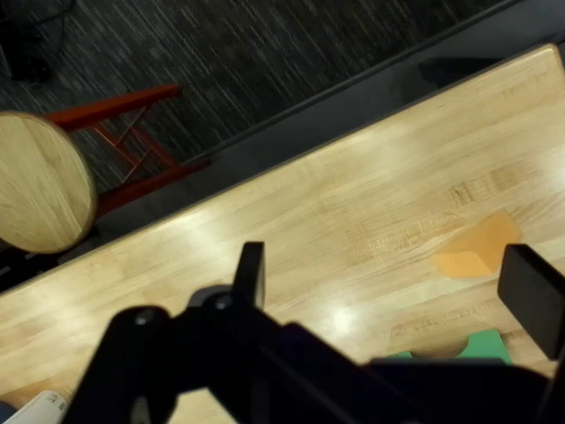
The estimated width of the orange wedge near (481, 247) is 5.9 centimetres.
At full length, the orange wedge near (481, 247) measures close to 10.1 centimetres.
The real-world distance between the orange wedge near (481, 247) and the tabletop near (351, 229) is approximately 15.3 centimetres.
